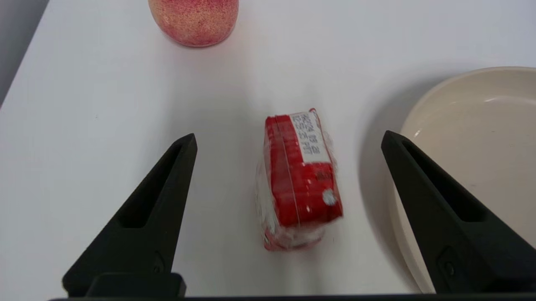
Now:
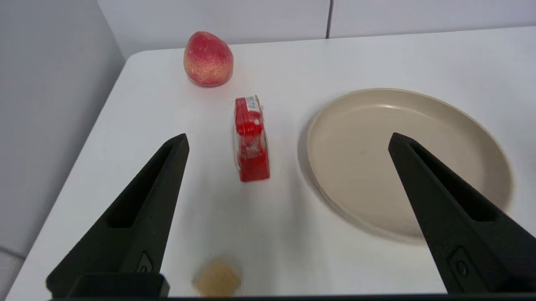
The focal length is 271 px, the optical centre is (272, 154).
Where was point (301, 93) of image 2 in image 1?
[353, 65]
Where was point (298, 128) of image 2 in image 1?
[355, 134]
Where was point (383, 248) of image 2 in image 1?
out of view
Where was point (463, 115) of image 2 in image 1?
out of view
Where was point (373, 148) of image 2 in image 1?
[488, 181]
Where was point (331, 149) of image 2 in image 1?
hidden
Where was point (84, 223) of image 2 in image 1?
out of view
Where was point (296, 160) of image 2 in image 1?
[358, 201]
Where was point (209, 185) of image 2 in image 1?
[209, 254]
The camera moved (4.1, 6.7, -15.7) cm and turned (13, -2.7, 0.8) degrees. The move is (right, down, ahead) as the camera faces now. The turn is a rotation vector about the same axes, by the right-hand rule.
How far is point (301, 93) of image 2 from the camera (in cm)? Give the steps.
Match in image 1: (353, 65)
Lens distortion: small
Without the rotation = (353, 65) rotated by (-13, 2.7, -0.8) degrees = (362, 127)
Disparity in x = 362 − 301 = 61 px
Pixels from centre = 362 − 272 = 90 px
Depth = (focal length × move right − pixels from centre × move ahead) ÷ disparity = (271 × 4.1 − 90 × (-15.7)) ÷ 61 = (1111.1 − (-1413)) ÷ 61 = 2524.1 ÷ 61 = 41.4 cm
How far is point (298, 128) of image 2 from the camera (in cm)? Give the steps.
Match in image 1: (355, 134)
Lens distortion: small
Without the rotation = (355, 134) rotated by (-13, 2.7, -0.8) degrees = (370, 195)
Disparity in x = 370 − 298 = 72 px
Pixels from centre = 370 − 272 = 98 px
Depth = (focal length × move right − pixels from centre × move ahead) ÷ disparity = (271 × 4.1 − 98 × (-15.7)) ÷ 72 = (1111.1 − (-1538.6)) ÷ 72 = 2649.7 ÷ 72 = 36.8 cm
